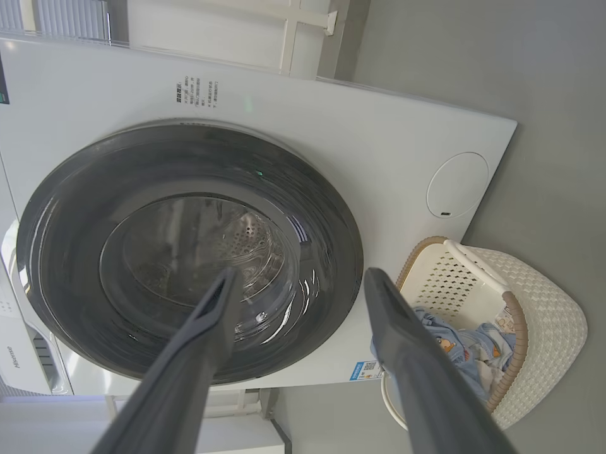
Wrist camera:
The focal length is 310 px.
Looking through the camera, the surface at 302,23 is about 1.067 m away.
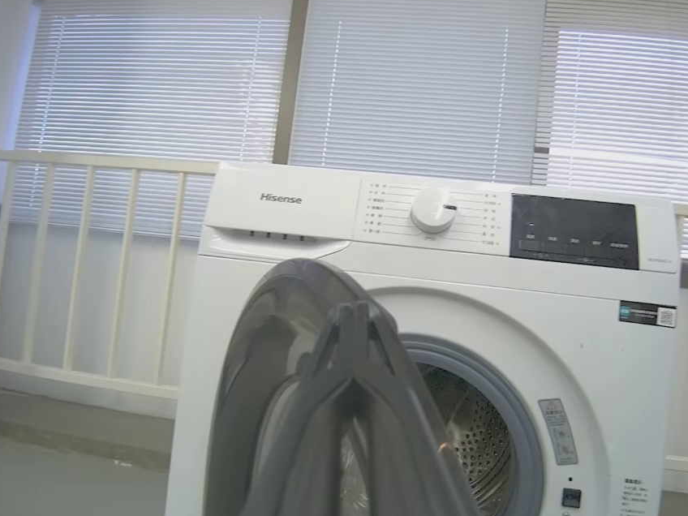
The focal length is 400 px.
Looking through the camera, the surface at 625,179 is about 1.210 m away.
